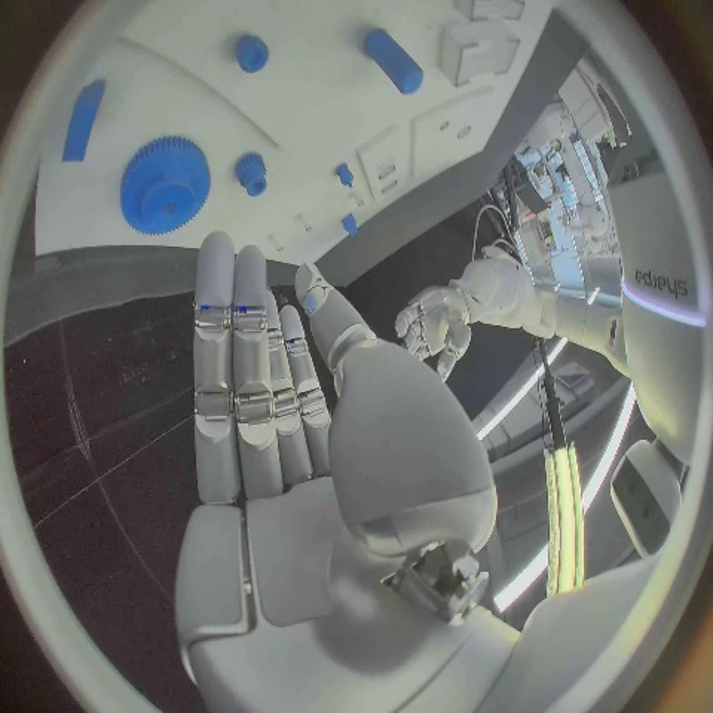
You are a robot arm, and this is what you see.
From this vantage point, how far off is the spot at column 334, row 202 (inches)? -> I'd say 9.4in.
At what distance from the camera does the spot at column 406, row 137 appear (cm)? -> That's 16.9cm.
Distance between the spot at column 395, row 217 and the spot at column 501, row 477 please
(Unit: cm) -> Somewhere around 320.3cm.
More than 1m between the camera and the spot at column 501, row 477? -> yes
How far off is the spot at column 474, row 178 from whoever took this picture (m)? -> The depth is 0.364m.
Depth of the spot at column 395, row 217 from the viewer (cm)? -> The camera is 40.0cm from the spot at column 395, row 217.
